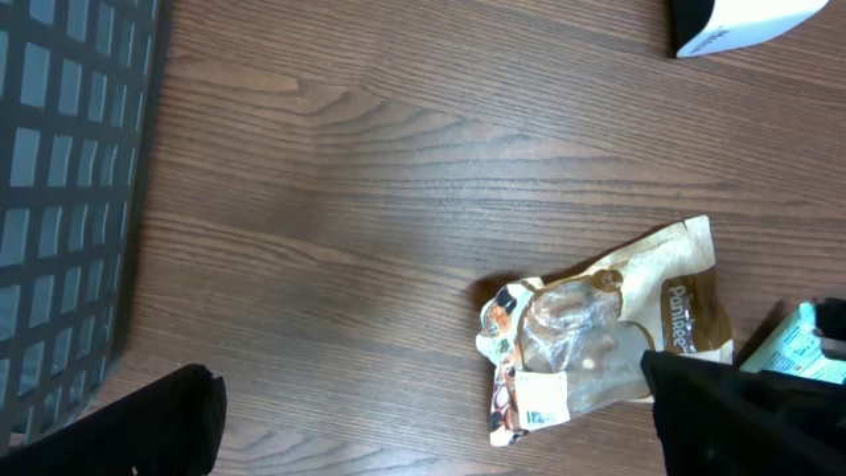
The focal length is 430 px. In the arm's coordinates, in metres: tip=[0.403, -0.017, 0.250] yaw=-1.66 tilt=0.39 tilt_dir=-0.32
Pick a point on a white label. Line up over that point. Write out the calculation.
White label: pixel (538, 388)
Where the gripper would land: (395, 256)
Error right in the picture ≈ 0.110 m
Error up in the picture ≈ -0.099 m
Picture right, in the arm's axes = (cos(yaw), sin(yaw)) = (cos(-1.66), sin(-1.66)) = (-0.089, -0.996)
Picture up, in the arm's axes = (-sin(yaw), cos(yaw)) = (0.996, -0.089)
Move = error right · picture right + error up · picture up = 0.110 · (-0.089, -0.996) + (-0.099) · (0.996, -0.089) = (-0.108, -0.101) m
New position = tip + move = (0.403, -0.017) + (-0.108, -0.101) = (0.295, -0.118) m
Length of the move = √((-0.108)² + (-0.101)²) = 0.148 m
Already lined up (within 0.02 m)? 0.148 ≥ 0.02, so no
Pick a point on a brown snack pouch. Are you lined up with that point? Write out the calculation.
Brown snack pouch: pixel (571, 329)
Where the gripper would land: (395, 256)
Error right in the picture ≈ 0.134 m
Error up in the picture ≈ -0.053 m
Picture right, in the arm's axes = (cos(yaw), sin(yaw)) = (cos(-1.66), sin(-1.66)) = (-0.089, -0.996)
Picture up, in the arm's axes = (-sin(yaw), cos(yaw)) = (0.996, -0.089)
Move = error right · picture right + error up · picture up = 0.134 · (-0.089, -0.996) + (-0.053) · (0.996, -0.089) = (-0.065, -0.129) m
New position = tip + move = (0.403, -0.017) + (-0.065, -0.129) = (0.338, -0.146) m
Length of the move = √((-0.065)² + (-0.129)²) = 0.144 m
Lined up (within 0.02 m)? 0.144 ≥ 0.02, so no
